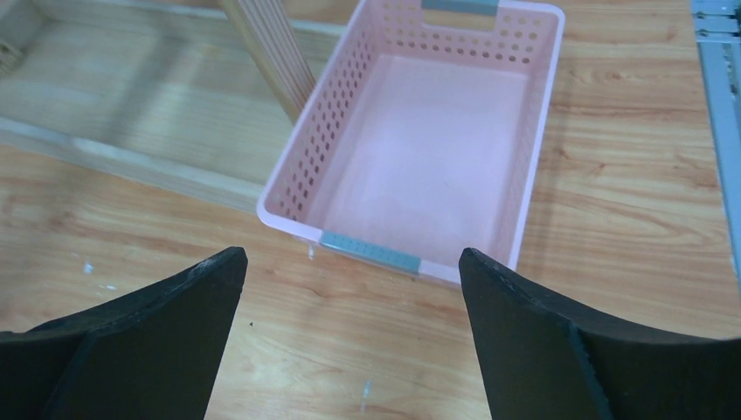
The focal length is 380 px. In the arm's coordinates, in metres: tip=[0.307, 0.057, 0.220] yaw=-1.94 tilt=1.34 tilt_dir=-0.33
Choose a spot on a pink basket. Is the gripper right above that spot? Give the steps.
Pink basket: at (399, 187)
Where the gripper would land: (392, 337)
Offset right in the picture ≈ 0.011 m
Offset up in the picture ≈ 0.148 m
Picture right, in the arm's axes = (cos(yaw), sin(yaw)) = (cos(-1.94), sin(-1.94)) = (-0.361, -0.933)
Picture up, in the arm's axes = (-sin(yaw), cos(yaw)) = (0.933, -0.361)
Move = offset right · picture right + offset up · picture up = 0.011 · (-0.361, -0.933) + 0.148 · (0.933, -0.361) = (0.134, -0.064) m
New position = tip + move = (0.307, 0.057) + (0.134, -0.064) = (0.441, -0.007) m
Length of the move = √(0.134² + (-0.064)²) = 0.148 m
Lined up (within 0.02 m)? 0.148 ≥ 0.02, so no
